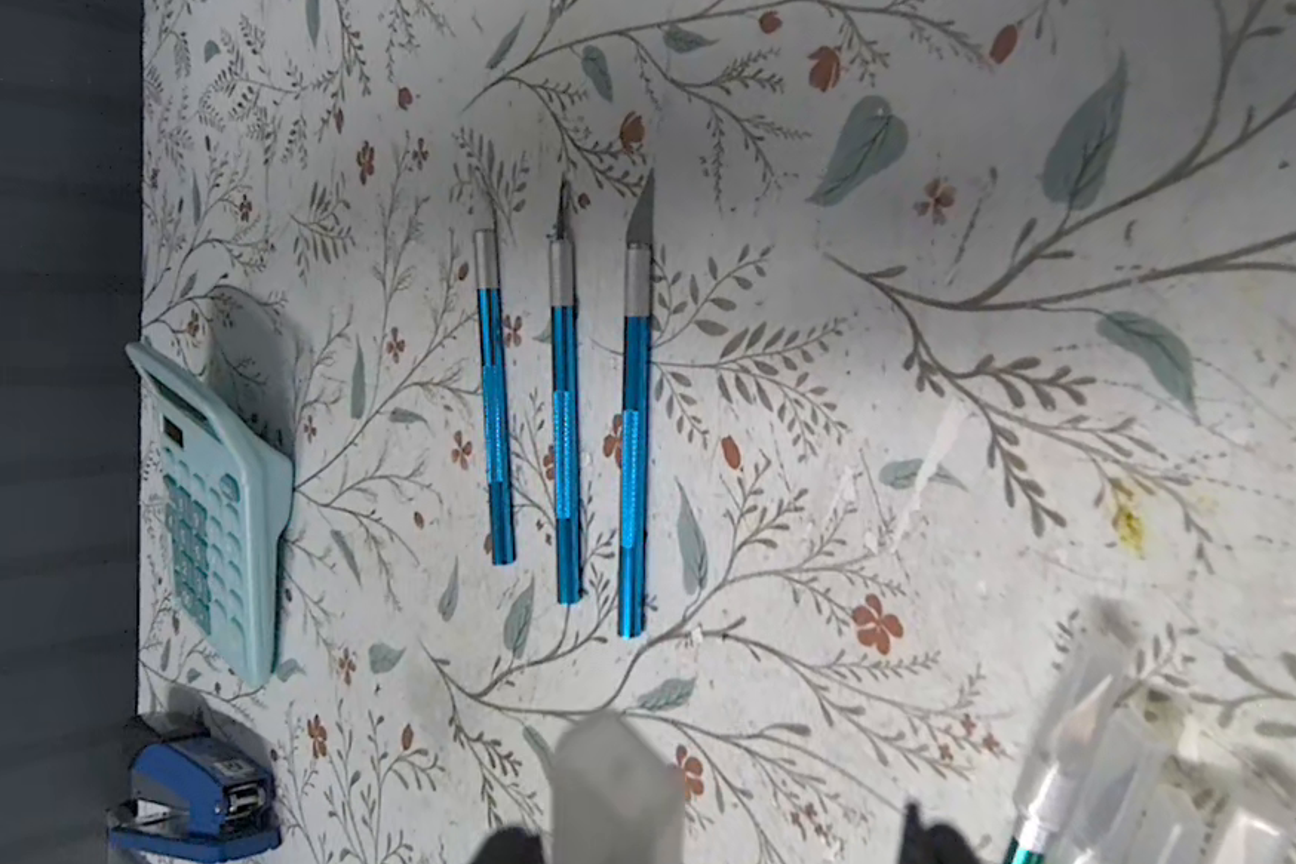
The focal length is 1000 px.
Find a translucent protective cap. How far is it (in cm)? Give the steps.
Location: (1101, 666)
Edges: (1018, 845), (1114, 632)
Size in pixels = √((1114 − 1018)² + (845 − 632)²) = 234 px
True size ≈ 5.1 cm
Distance = focal length × true size ÷ size in pixels = 1000 × 5.1 ÷ 234 = 21.8 cm
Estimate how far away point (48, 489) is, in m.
0.63
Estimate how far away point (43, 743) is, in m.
0.64
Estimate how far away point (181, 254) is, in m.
0.58
